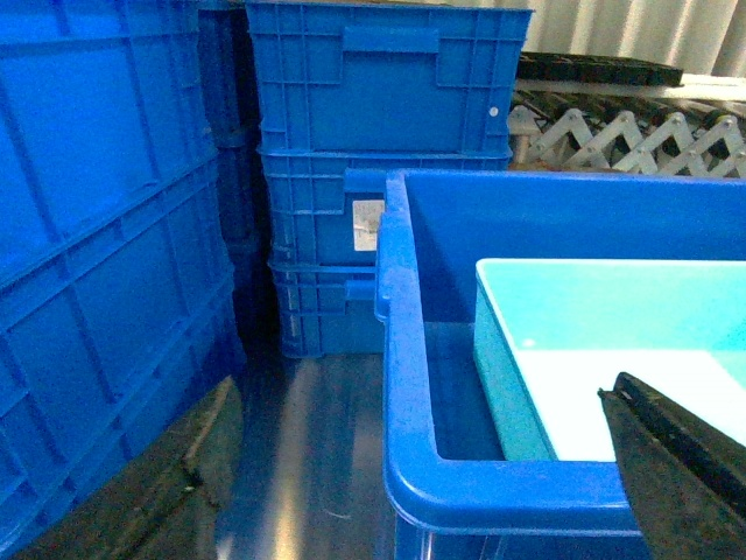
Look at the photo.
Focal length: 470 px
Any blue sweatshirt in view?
Nope
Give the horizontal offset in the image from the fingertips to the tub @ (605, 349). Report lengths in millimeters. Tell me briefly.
Close to 222 millimeters to the right.
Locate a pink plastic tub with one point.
This photo doesn't show any pink plastic tub.
